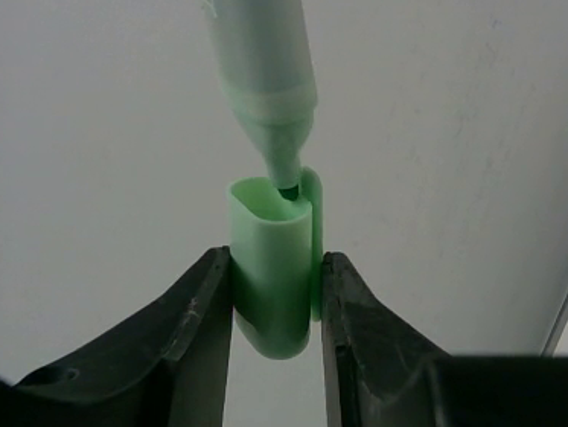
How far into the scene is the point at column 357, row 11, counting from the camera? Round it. Approximately 20 in
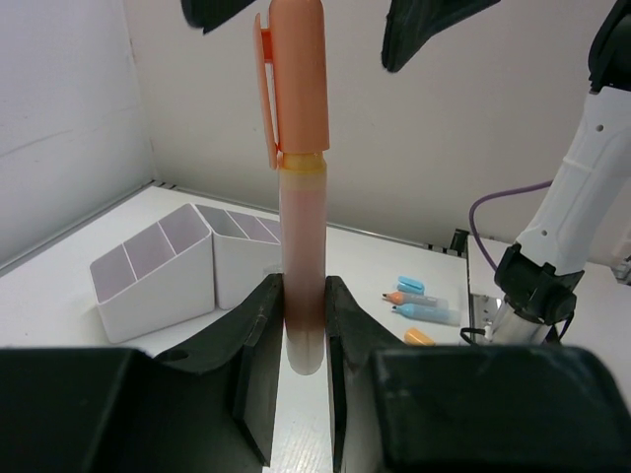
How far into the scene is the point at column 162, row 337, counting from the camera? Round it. Approximately 20 in
